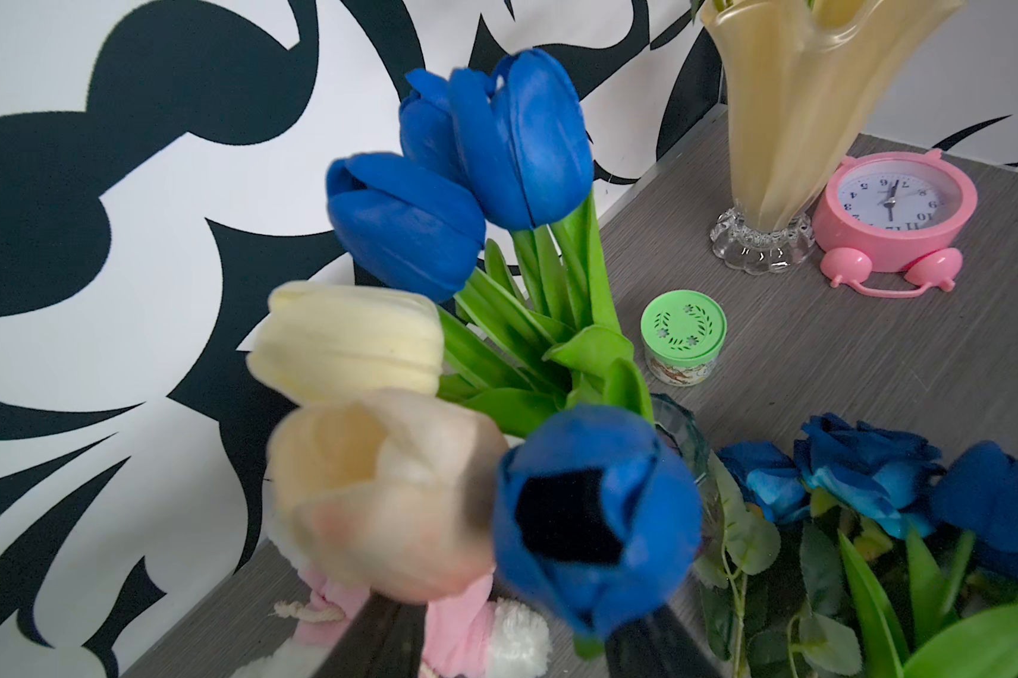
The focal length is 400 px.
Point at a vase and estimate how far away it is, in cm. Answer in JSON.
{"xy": [811, 65], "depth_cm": 23.8}
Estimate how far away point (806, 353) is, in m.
0.350
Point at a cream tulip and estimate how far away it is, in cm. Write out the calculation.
Position in the image: (379, 322)
Endpoints: (255, 338), (443, 355)
Size in the image = sqrt((443 - 255)^2 + (355 - 338)^2) = 189 px
True size: about 4.6 cm
Depth = focal length * true size / size in the image = 400 * 4.6 / 189 = 9.7 cm
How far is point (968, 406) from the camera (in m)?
0.297
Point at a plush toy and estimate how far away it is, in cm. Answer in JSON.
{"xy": [486, 640], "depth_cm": 27.0}
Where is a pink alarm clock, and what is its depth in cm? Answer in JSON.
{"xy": [898, 204], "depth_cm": 36.4}
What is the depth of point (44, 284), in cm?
23.1
